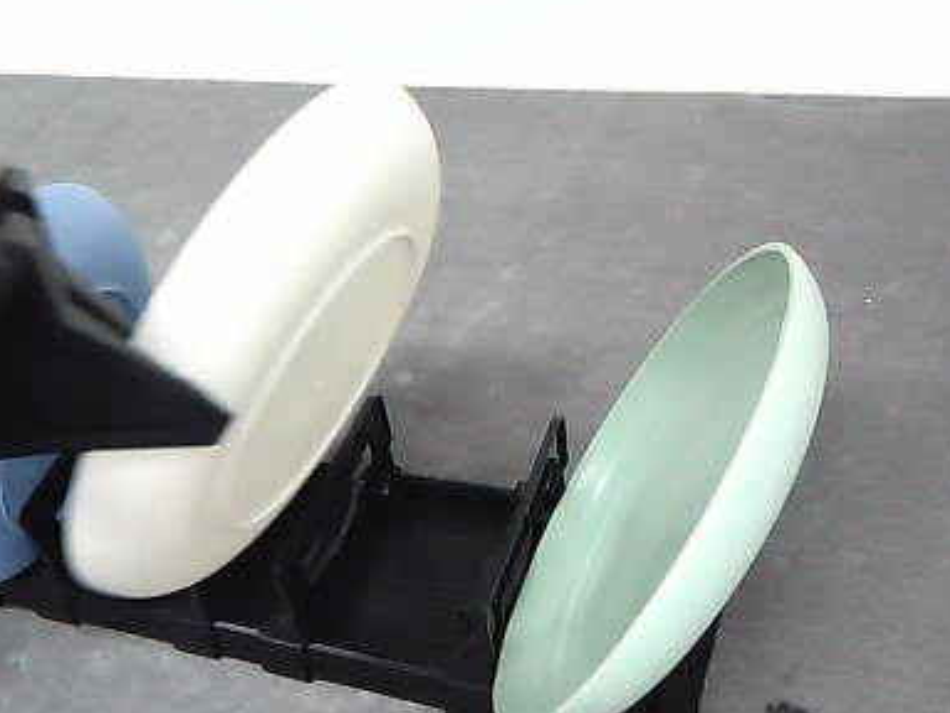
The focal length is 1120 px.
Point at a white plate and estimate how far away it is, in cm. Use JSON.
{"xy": [280, 305], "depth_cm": 33.6}
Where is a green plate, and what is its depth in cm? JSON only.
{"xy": [681, 481], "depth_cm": 45.2}
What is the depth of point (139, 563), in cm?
38.0
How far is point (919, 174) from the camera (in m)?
0.634
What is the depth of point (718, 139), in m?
0.699
